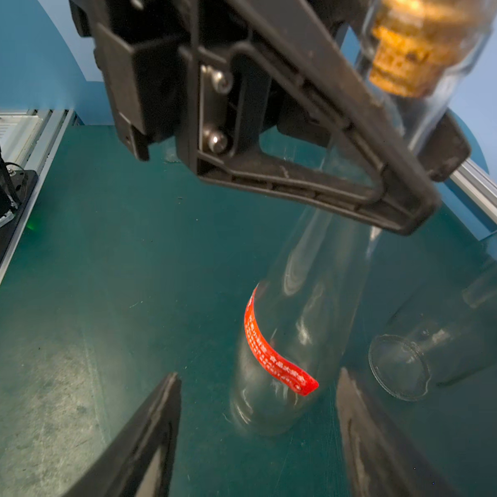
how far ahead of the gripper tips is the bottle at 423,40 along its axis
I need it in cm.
1.6 cm.
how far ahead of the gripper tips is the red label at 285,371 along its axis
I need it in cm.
6.0 cm.
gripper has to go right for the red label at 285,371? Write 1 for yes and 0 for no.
1
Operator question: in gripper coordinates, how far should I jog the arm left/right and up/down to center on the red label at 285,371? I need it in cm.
1.9 cm right / 6.6 cm down.
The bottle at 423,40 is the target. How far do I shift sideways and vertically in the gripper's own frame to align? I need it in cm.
4.0 cm right / 9.6 cm up.
